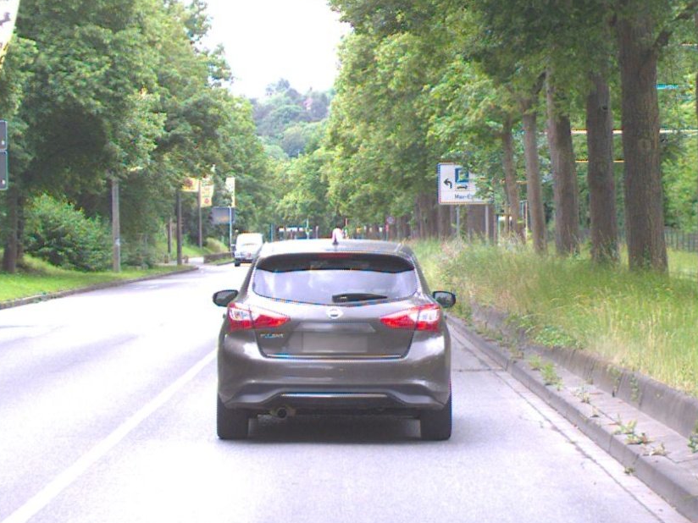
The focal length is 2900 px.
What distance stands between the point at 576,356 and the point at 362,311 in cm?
1171

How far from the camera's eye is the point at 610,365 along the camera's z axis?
1095 inches

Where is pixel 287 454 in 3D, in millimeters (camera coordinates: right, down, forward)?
(-430, 1333, 20239)

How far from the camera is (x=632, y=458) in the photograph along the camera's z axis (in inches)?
780

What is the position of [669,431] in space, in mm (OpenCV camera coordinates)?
(2257, 1186, 20379)

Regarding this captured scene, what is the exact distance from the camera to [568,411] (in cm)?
2539

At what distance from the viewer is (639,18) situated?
143 feet

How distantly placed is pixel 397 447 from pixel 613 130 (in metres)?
31.2

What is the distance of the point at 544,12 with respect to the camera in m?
47.9

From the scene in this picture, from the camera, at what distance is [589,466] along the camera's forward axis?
761 inches

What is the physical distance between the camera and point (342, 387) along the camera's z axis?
2058 centimetres

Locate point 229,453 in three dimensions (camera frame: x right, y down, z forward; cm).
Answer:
(-84, 134, 2047)

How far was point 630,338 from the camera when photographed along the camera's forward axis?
28.1 meters

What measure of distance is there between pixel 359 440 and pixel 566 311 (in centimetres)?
1502

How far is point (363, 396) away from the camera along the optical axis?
20.6m
